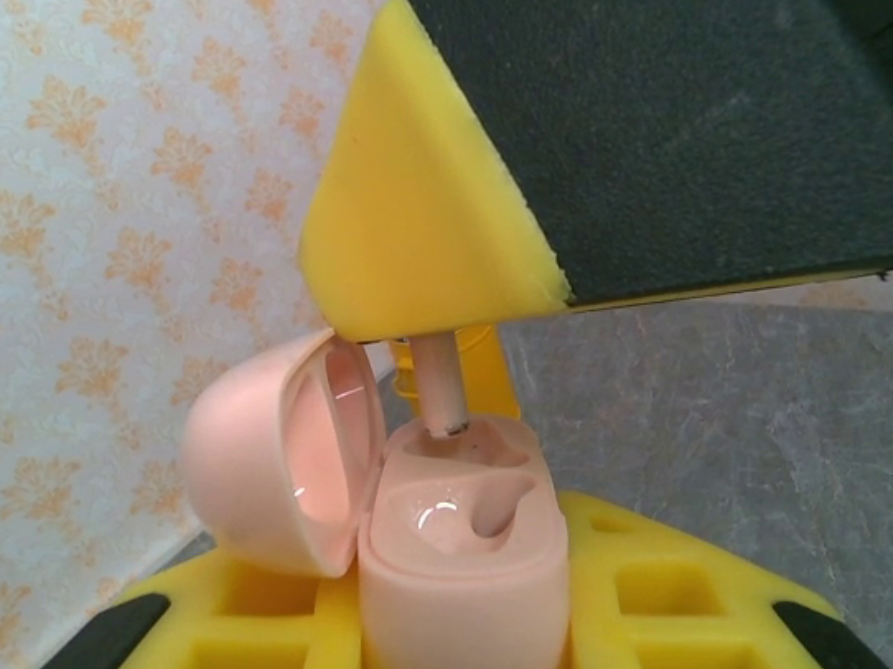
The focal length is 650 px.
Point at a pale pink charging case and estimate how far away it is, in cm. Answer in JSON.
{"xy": [455, 528], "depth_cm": 6.7}
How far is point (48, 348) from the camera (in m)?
0.488
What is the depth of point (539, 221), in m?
0.058
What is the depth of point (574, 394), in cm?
57.9
